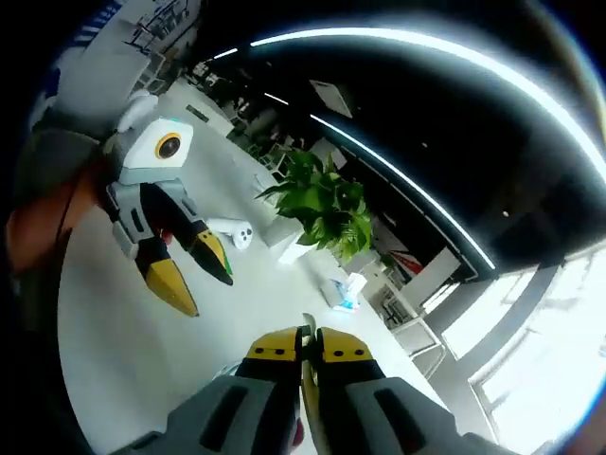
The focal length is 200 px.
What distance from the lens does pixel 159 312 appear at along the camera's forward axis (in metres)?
0.182

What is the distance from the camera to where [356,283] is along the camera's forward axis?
2.237ft

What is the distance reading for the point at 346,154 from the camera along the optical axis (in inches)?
232.92

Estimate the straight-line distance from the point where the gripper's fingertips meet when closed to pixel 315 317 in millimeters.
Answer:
411

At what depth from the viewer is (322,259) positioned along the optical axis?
0.988 m

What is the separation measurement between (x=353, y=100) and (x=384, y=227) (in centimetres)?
363.5

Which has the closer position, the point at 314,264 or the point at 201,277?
the point at 201,277

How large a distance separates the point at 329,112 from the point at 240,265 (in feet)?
17.162

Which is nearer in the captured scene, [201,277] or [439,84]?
[201,277]

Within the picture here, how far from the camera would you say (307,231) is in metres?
0.505

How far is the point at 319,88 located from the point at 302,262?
14.174 ft

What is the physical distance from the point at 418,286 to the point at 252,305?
543.4 centimetres

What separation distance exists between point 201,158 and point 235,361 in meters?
0.711

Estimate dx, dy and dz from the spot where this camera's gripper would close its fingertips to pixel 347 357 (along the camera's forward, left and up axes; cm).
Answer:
(-5.3, -0.4, 0.1)

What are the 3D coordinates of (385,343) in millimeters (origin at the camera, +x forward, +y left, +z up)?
(751, -322, -486)

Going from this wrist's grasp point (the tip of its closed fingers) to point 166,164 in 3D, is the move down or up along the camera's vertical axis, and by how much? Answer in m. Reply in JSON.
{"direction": "up", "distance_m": 0.122}

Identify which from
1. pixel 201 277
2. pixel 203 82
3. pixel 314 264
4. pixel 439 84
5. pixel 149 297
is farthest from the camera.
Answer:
pixel 203 82

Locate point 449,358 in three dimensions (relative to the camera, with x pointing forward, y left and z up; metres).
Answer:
(1.903, -1.900, -1.745)

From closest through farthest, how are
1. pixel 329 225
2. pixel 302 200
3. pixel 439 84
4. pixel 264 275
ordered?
pixel 302 200 → pixel 264 275 → pixel 329 225 → pixel 439 84

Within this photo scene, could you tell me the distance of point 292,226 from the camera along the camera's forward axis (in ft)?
1.853

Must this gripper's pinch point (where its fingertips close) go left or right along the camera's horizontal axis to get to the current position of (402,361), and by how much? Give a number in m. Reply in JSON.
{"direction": "right", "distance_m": 0.407}

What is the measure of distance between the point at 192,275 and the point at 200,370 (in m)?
0.158

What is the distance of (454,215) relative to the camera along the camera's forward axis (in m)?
3.370

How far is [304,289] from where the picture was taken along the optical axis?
1.892 ft

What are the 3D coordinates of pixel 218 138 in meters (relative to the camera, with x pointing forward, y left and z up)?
(1.110, 0.627, 0.627)

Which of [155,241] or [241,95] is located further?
[241,95]

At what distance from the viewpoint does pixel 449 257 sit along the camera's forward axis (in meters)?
4.586
